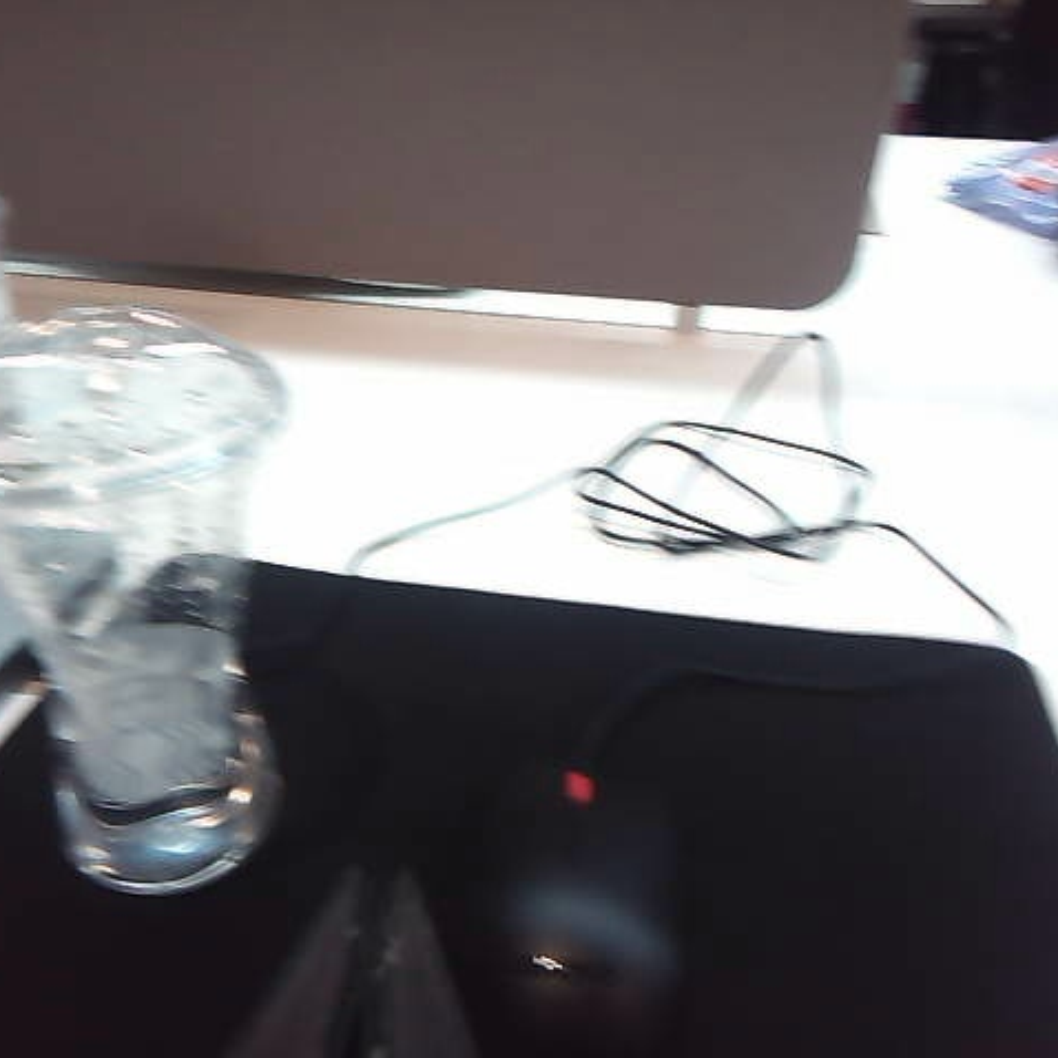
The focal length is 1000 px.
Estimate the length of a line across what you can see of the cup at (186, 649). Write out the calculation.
Real size ≈ 16.1 cm
Edges: (40, 325), (267, 827)
Apparent size = sqrt((267 - 40)^2 + (827 - 325)^2) = 551 px
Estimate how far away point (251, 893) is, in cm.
29.4
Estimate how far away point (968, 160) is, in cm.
112.8
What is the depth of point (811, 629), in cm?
40.2
